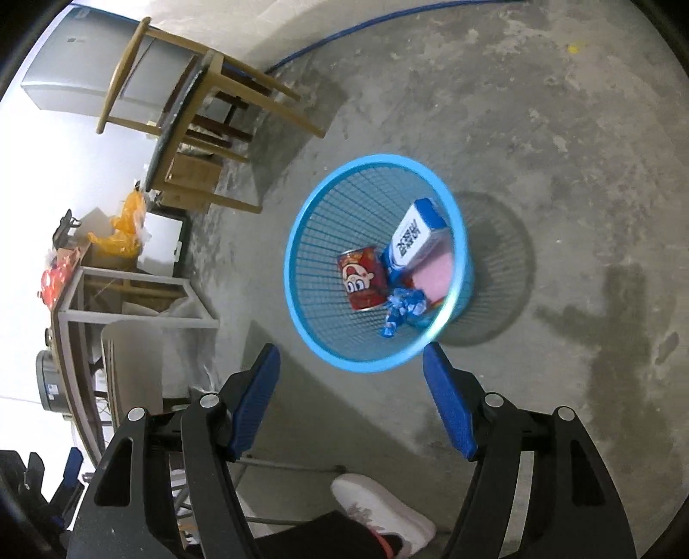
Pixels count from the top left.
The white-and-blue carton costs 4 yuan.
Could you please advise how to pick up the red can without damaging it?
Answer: Grip its sides gently
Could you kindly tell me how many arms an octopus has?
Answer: An octopus has eight arms.
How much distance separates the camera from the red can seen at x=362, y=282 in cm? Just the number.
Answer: 39.2
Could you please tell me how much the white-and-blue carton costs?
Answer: 4 yuan
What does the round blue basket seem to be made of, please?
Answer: Plastic
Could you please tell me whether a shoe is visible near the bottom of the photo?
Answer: Yes, a light-coloured shoe is visible there.
